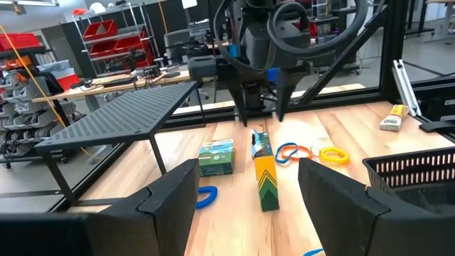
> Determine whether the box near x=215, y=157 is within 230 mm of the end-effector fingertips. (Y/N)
N
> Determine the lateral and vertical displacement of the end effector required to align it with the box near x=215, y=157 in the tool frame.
left: 39 mm, then down: 153 mm
